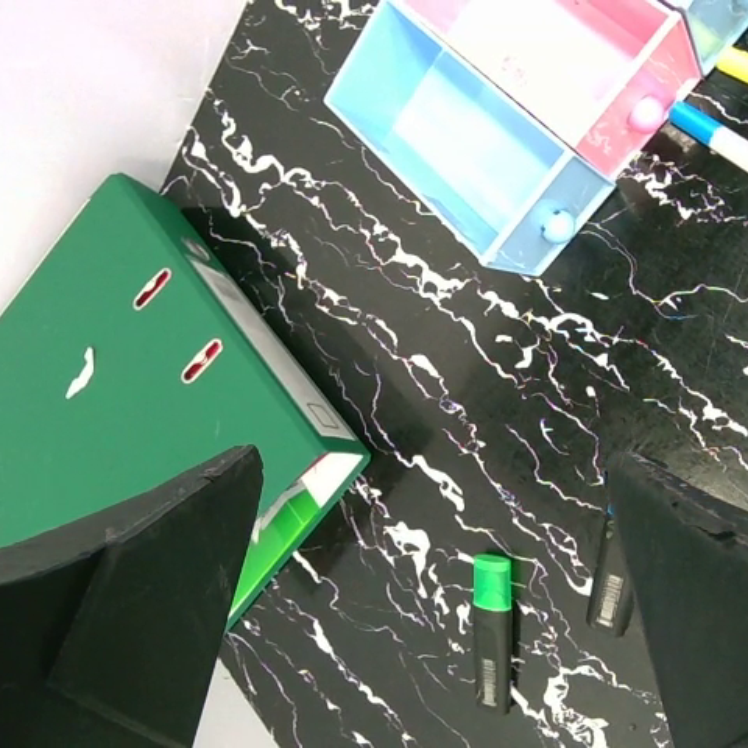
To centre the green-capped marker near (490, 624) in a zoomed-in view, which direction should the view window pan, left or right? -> right
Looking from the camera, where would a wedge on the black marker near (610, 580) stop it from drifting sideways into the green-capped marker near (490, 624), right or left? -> left
